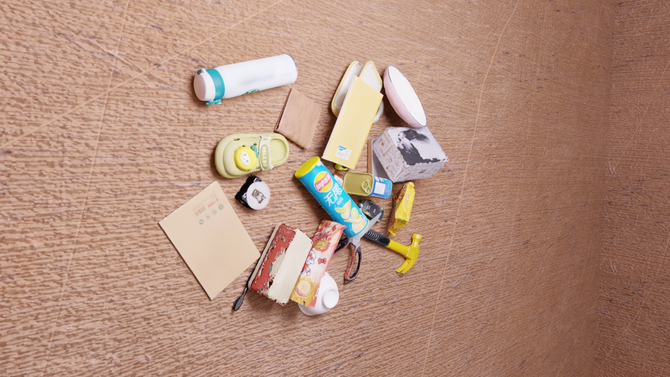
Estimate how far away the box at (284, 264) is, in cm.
108.5
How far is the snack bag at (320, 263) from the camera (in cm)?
113.7
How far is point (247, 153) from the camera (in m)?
0.98
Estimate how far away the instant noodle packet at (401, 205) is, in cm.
133.2
